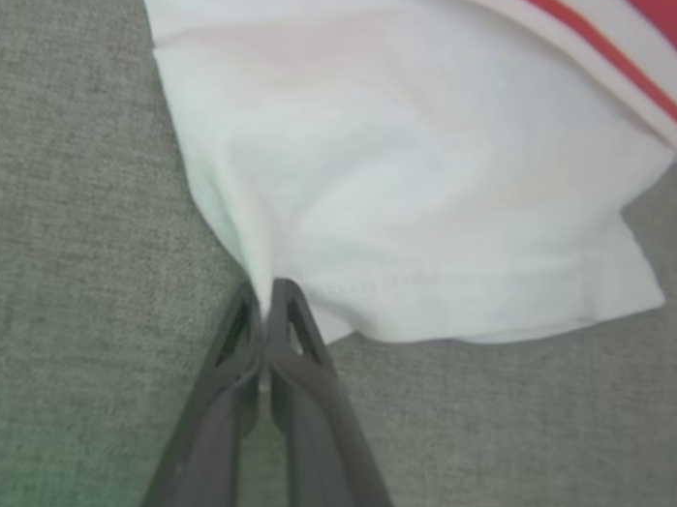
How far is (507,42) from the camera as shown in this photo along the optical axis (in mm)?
125

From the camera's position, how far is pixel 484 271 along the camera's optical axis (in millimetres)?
111

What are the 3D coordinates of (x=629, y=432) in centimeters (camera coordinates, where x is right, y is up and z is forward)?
(7.4, -4.6, 12.7)

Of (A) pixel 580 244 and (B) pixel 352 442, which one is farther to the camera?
(A) pixel 580 244

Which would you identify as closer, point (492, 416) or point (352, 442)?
point (352, 442)

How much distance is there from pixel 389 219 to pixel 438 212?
0.012 m

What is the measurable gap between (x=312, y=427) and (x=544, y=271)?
0.075 m

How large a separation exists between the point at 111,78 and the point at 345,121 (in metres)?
0.053

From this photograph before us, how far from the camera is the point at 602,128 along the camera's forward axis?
130 mm

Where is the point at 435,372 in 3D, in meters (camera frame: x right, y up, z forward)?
(0.022, -0.027, 0.111)

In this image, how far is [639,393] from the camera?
0.432 ft

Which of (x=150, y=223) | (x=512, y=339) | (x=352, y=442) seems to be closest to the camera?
(x=352, y=442)

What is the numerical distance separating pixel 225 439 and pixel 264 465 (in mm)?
32

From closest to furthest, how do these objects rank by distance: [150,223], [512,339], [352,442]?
[352,442], [150,223], [512,339]

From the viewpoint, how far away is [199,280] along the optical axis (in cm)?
9.6

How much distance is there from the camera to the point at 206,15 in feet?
0.370

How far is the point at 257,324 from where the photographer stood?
88 millimetres

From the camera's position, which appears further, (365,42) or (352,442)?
(365,42)

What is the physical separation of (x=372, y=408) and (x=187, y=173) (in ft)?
0.214

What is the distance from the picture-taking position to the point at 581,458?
0.393ft

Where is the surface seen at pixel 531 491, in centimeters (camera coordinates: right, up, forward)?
(4.5, -5.5, 11.3)

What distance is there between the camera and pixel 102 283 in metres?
0.089

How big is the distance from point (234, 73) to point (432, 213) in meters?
0.054
